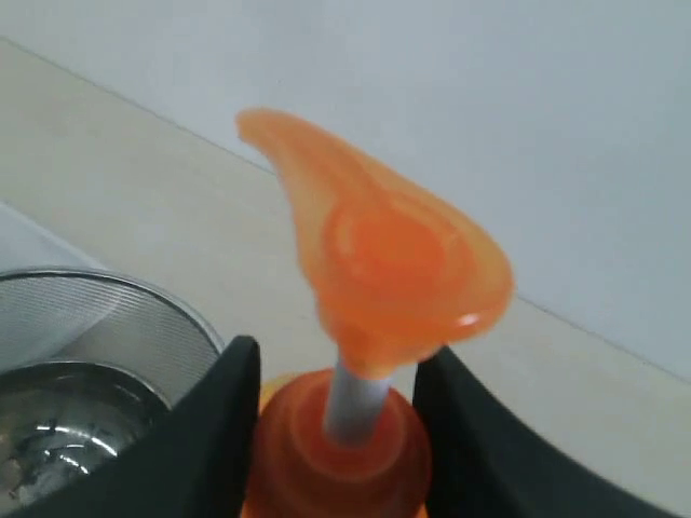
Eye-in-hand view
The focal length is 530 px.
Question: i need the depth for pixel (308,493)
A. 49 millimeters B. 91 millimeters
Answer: B

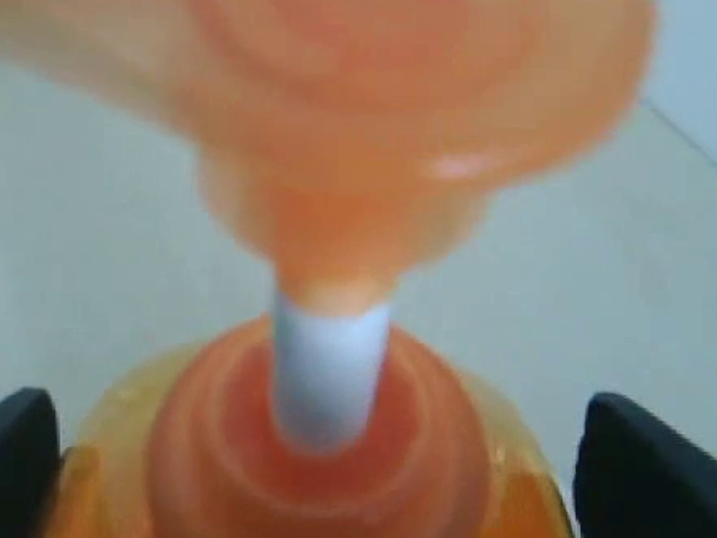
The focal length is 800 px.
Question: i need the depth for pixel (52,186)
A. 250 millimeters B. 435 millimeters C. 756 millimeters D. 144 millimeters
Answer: B

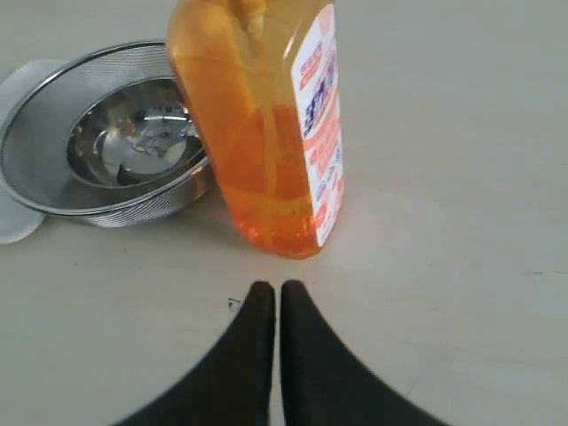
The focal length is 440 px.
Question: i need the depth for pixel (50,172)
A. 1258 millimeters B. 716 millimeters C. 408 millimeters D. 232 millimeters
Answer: C

